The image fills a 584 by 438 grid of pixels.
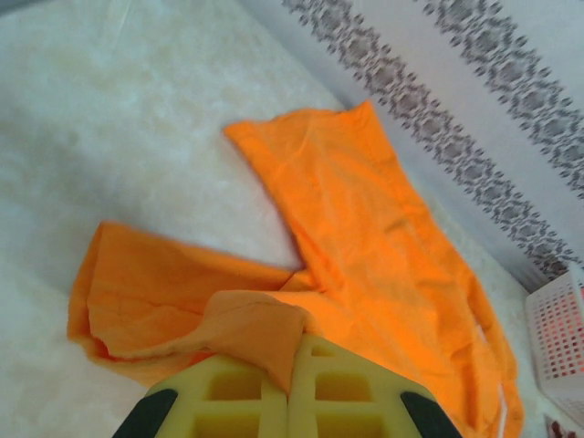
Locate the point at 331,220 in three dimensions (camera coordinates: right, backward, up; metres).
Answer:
(0.053, -0.421, 0.002)

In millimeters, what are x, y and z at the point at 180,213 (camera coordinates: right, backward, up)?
(-94, -320, 7)

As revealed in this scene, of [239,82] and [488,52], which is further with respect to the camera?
[488,52]

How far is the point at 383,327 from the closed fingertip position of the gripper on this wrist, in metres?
0.339

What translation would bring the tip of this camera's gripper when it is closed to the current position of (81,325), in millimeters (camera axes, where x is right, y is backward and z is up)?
(-135, -140, -34)

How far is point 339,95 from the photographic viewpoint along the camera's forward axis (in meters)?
0.596

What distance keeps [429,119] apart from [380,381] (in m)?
0.606

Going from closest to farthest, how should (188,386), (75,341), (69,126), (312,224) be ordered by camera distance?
(188,386), (75,341), (69,126), (312,224)

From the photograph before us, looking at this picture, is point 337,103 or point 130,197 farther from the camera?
point 337,103

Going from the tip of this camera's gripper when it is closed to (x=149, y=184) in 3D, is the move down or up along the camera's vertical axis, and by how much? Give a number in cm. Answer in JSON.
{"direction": "up", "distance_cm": 6.7}

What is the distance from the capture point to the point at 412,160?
0.653m

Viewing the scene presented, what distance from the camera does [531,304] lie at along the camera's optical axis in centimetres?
68.4

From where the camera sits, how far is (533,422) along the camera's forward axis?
53.5 cm

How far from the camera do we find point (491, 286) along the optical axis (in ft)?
2.116

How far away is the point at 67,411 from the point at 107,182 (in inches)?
6.54

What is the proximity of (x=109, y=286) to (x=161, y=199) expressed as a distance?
0.093 metres

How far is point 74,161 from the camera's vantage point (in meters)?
0.282

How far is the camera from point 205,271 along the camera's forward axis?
0.300 metres

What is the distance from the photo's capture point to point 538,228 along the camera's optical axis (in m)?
0.679

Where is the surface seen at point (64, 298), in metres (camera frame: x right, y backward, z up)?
(-0.148, -0.238, -0.051)

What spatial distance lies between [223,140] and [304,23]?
0.281 metres

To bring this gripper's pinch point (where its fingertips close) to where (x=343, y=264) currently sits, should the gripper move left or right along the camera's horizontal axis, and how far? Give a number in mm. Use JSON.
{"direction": "right", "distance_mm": 63}

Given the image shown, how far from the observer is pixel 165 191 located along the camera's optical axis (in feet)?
1.053

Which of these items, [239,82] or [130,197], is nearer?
[130,197]

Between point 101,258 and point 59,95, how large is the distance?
151 millimetres

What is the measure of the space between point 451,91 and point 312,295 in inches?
16.40

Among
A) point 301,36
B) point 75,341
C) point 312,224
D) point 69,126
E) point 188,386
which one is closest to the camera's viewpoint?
point 188,386
